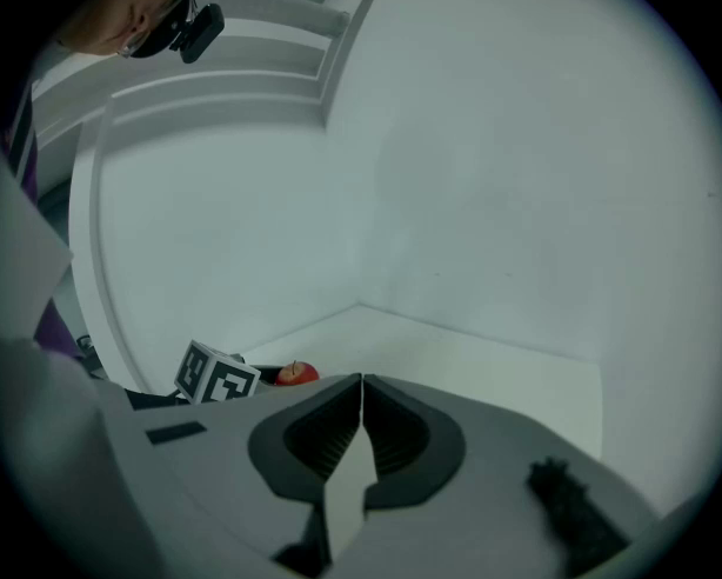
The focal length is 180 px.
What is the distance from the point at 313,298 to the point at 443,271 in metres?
0.482

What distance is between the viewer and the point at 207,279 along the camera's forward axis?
0.467 meters

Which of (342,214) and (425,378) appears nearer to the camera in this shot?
(425,378)

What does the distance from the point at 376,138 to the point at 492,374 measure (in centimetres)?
67.1

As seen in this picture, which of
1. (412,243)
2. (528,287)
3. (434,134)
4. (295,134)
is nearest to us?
(528,287)

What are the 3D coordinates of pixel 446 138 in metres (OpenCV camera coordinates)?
(0.188, -0.335, 0.297)

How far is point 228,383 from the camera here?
0.168 meters

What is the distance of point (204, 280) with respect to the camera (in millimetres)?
461

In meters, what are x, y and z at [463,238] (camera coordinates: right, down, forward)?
(0.231, -0.114, 0.357)

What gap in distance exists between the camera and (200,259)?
0.448 meters

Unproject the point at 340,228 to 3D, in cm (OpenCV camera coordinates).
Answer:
(-8.7, -25.4, 71.8)

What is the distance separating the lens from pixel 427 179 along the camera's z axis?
0.374m

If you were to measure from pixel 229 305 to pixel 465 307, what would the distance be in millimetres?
703

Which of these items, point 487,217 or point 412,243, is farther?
point 412,243

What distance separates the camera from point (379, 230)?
55.6cm

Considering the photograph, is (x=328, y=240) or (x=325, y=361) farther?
(x=328, y=240)

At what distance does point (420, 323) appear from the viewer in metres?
0.526

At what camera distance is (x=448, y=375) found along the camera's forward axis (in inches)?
12.00

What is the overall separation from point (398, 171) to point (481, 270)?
33.8 centimetres

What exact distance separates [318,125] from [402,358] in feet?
3.108

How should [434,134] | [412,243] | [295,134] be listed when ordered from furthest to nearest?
[295,134], [412,243], [434,134]

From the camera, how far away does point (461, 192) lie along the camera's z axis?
12.75 inches

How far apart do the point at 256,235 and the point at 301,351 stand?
16.07 inches
